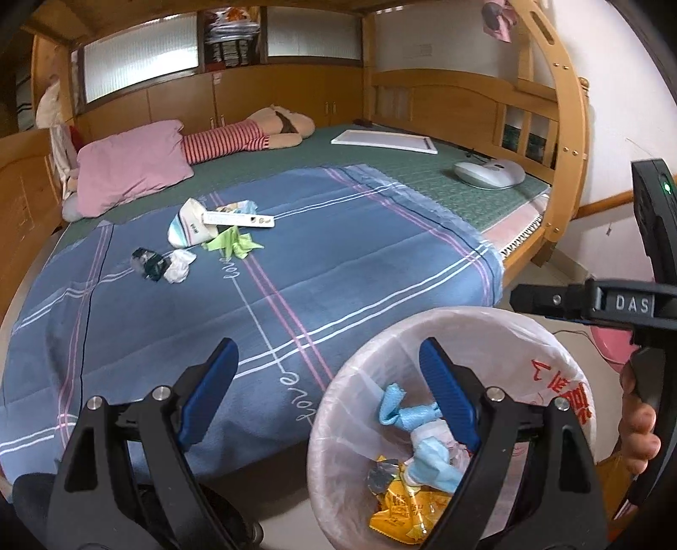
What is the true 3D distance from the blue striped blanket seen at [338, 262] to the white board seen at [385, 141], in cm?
~101.3 centimetres
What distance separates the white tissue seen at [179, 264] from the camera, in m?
~0.362 metres
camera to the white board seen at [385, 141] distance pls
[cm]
~115.9 centimetres
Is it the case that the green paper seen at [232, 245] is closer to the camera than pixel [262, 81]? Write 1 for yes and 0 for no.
1
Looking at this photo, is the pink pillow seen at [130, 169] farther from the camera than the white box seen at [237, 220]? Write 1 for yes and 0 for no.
1
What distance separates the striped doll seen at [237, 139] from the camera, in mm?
~1009 millimetres
